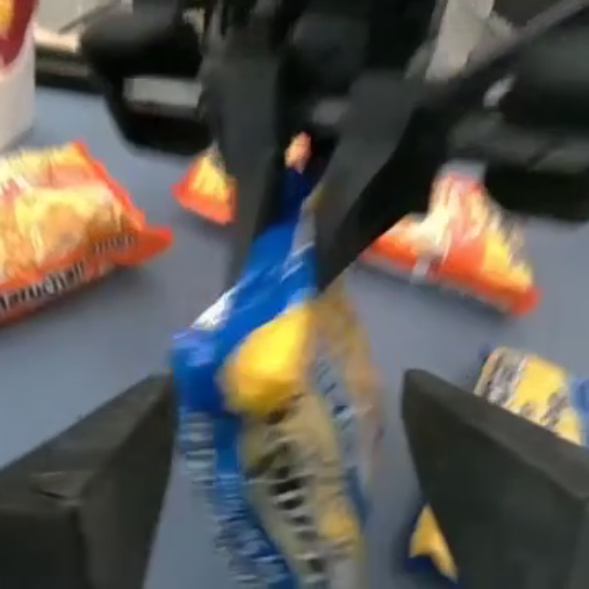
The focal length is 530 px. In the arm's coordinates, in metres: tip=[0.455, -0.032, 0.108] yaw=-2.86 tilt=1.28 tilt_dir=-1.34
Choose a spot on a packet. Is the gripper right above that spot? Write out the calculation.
Packet: pixel (272, 408)
Spot straight below the gripper: (292, 391)
Gap right in the picture: about -0.004 m
Gap up in the picture: about -0.003 m
Picture right, in the arm's axes = (cos(yaw), sin(yaw)) = (cos(-2.86), sin(-2.86)) = (-0.961, -0.278)
Picture up, in the arm's axes = (-sin(yaw), cos(yaw)) = (0.278, -0.961)
Move = gap right * picture right + gap up * picture up = -0.004 * (-0.961, -0.278) + (-0.003) * (0.278, -0.961) = (0.003, 0.004) m
Target = tip + move = (0.455, -0.032) + (0.003, 0.004) = (0.458, -0.028) m
Length of the move = sqrt(0.003^2 + 0.004^2) = 0.005 m
Lined up (within 0.02 m)? 0.005 < 0.02, so yes
